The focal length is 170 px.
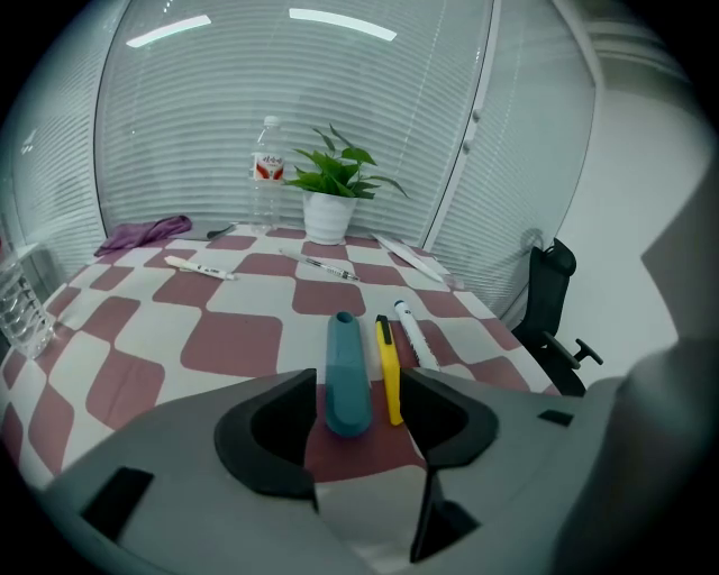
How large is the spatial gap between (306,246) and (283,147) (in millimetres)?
202

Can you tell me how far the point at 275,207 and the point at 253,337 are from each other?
0.28 metres

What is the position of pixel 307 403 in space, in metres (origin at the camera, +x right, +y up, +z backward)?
(-0.029, -0.065, -0.080)

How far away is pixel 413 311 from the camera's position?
214mm

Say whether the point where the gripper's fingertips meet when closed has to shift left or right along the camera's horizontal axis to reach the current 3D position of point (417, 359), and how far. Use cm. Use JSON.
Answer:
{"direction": "right", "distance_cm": 4.6}

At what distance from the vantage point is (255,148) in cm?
22.7

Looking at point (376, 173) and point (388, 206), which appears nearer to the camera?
point (376, 173)

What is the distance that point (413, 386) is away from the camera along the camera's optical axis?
0.08 meters

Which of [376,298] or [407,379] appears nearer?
[407,379]

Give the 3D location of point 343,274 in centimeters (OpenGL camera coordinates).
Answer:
(-2.4, 1.8, -24.0)

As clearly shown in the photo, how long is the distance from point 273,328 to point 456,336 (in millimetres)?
207

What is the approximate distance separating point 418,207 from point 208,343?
1.861 feet

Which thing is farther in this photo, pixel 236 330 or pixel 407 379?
pixel 236 330

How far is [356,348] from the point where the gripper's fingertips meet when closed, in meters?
0.03

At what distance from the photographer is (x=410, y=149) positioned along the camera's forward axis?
1.222 ft

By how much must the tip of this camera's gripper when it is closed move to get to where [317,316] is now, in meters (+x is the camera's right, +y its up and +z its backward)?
(-0.053, 0.023, -0.062)

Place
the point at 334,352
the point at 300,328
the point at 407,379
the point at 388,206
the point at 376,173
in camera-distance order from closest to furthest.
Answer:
the point at 407,379, the point at 334,352, the point at 300,328, the point at 376,173, the point at 388,206

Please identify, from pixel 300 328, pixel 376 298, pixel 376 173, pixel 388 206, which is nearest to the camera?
pixel 300 328

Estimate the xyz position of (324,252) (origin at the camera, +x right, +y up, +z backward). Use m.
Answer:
(-0.067, 0.065, -0.304)

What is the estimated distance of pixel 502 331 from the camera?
0.22 meters

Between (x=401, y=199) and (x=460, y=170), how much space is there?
20.5cm

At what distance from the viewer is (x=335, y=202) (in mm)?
270

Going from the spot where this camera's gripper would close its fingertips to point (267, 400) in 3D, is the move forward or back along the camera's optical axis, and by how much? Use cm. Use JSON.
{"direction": "back", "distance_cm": 5.5}

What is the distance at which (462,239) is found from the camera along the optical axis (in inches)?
23.20

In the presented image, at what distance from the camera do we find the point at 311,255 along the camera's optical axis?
28.2 centimetres

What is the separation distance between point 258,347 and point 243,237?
0.27 metres

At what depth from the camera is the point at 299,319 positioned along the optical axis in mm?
162
